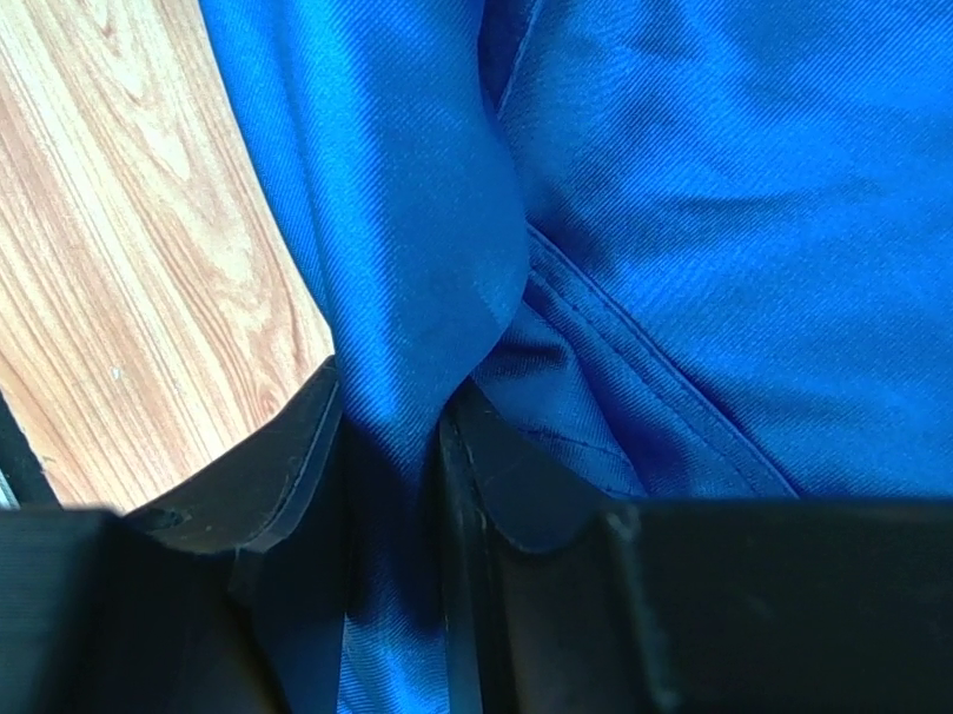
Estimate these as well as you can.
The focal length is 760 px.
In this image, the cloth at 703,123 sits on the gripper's right.
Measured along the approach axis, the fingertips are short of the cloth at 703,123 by 1.9 centimeters.
